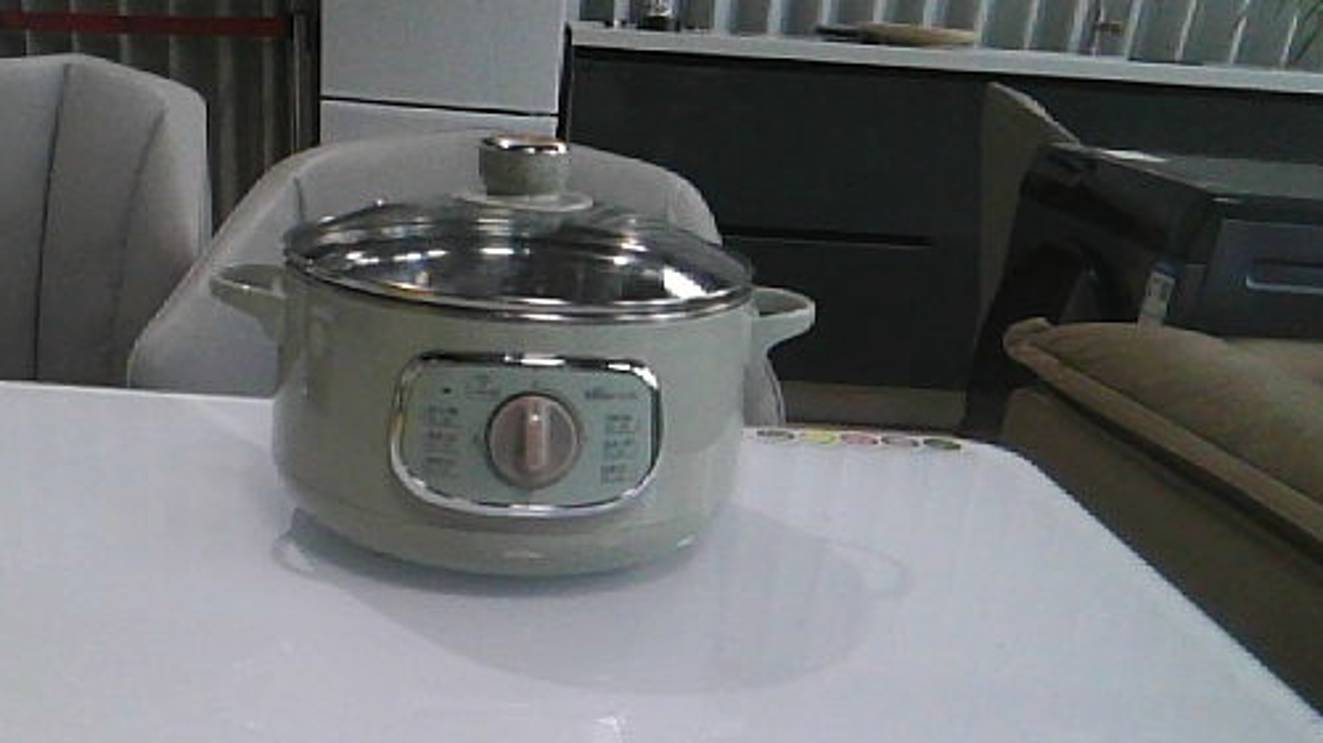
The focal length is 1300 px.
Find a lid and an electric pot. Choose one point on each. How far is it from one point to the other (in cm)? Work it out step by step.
Lid: pixel (525, 228), depth ~ 63.9 cm
Electric pot: pixel (519, 358), depth ~ 56.2 cm
Gap across the image ~ 7.4 cm
Depth gap = 63.9 - 56.2 = 7.7 cm
Straight-line distance = sqrt(gap across the image**2 + depth gap**2) = sqrt(7.4**2 + 7.7**2) = 10.7 cm
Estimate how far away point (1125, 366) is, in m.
1.492
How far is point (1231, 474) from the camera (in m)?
1.268
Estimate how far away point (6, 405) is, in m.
0.839
